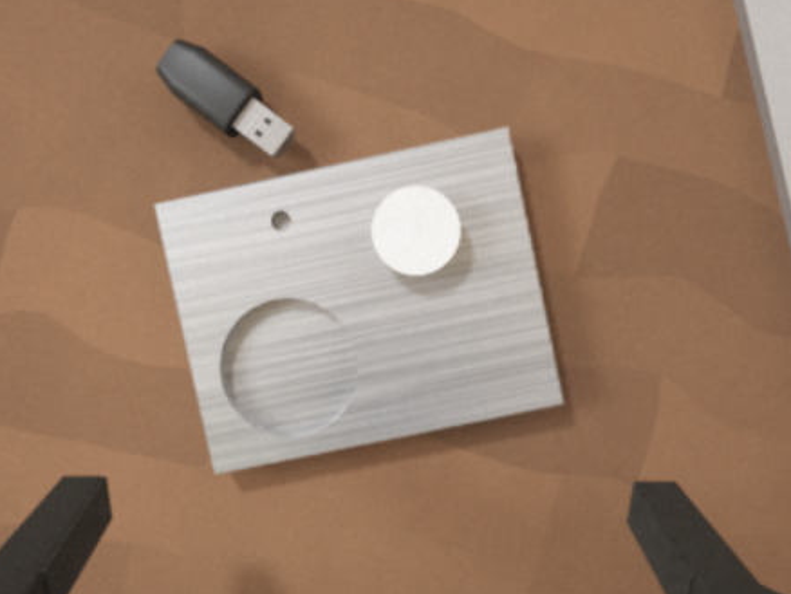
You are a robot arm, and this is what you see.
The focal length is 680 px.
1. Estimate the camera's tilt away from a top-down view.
2°
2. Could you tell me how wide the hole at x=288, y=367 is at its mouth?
33 mm
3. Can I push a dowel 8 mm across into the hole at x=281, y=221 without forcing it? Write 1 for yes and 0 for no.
0
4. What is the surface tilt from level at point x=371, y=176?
0°
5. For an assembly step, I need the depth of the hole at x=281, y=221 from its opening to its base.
3 mm
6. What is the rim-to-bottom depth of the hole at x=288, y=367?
4 mm
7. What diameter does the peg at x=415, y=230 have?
19 mm
